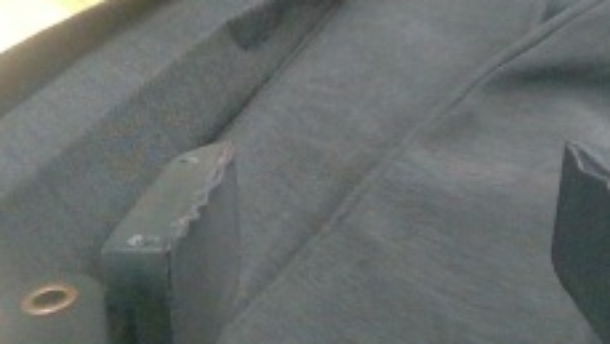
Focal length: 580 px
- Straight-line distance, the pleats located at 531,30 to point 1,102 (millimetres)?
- Roughly 226mm
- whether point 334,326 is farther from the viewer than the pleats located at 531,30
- No
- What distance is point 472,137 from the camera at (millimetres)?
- Roughly 231mm
